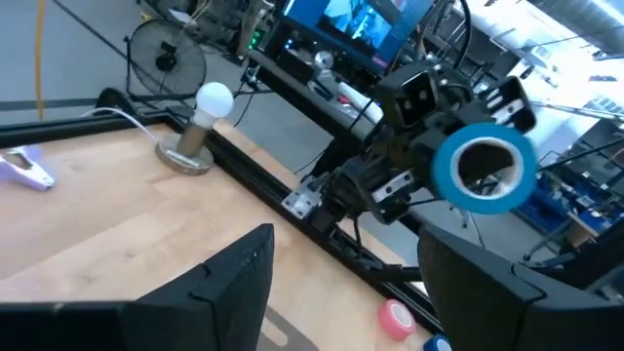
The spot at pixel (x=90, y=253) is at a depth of 33.5 cm.
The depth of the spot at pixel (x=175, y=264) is 38.5 cm.
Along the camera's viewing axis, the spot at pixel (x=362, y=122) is 87.1 cm out.
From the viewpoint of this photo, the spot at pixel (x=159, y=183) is 47.8 cm away.
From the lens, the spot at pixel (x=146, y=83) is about 238.4 cm away.
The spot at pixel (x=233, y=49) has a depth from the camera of 460.5 cm.
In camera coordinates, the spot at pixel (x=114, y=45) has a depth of 273.3 cm.
